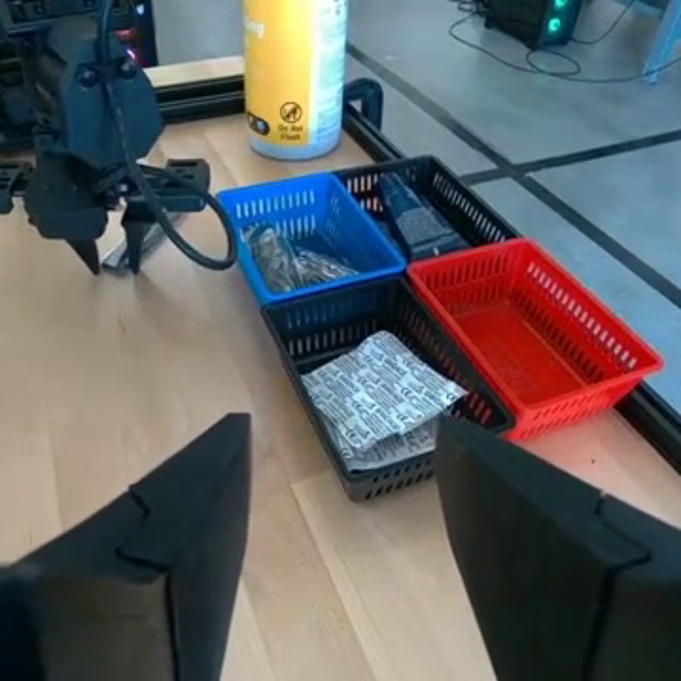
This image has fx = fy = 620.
> Assuming grippers parked at each side edge of the image and the closer one picks things up, will the right gripper pick up the red bin at (534, 331)?
A) no B) yes
B
> Would turning the camera to the right make the red bin at (534, 331) drift toward the edge of the frame?
A) yes B) no
B
